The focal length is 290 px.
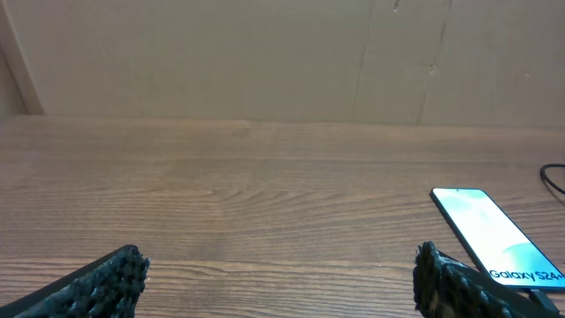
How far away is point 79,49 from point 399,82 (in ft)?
2.117

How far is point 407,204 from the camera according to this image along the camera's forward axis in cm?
38.8

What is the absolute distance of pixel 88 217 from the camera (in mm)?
351

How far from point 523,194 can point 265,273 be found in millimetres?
393

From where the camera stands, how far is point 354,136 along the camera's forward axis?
0.565 m

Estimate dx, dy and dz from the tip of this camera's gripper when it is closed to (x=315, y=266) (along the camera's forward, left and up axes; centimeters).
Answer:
(20.1, -3.4, -7.7)

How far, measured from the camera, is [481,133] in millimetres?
593

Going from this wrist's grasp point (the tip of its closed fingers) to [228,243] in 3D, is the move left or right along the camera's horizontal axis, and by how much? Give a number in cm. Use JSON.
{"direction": "left", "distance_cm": 6.1}

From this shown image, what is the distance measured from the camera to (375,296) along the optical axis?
0.268 meters

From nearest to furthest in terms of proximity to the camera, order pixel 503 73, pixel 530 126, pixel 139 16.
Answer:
pixel 139 16 → pixel 503 73 → pixel 530 126

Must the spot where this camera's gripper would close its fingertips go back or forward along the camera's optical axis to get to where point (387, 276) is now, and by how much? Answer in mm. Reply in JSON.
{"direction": "forward", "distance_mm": 192}

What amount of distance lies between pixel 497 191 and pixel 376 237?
0.744 feet

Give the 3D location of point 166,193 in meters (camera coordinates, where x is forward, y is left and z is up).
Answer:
(0.398, 0.163, -0.046)

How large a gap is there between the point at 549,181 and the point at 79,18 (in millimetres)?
859

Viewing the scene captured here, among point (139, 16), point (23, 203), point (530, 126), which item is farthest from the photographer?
point (530, 126)

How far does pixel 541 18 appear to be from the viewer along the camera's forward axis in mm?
529

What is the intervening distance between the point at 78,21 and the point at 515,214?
78.9 centimetres

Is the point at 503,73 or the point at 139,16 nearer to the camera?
the point at 139,16

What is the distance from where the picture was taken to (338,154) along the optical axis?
503mm

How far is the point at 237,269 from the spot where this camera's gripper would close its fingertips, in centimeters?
21.5

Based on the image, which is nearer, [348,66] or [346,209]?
[346,209]

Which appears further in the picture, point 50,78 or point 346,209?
point 50,78

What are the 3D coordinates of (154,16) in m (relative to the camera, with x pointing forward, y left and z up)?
(0.532, 0.240, 0.268)

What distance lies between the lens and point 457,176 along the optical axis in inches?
17.74

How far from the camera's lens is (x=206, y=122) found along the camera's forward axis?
23.97 inches

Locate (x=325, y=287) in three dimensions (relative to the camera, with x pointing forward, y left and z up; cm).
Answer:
(27.5, -4.0, -12.3)

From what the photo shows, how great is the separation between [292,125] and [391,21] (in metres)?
0.271
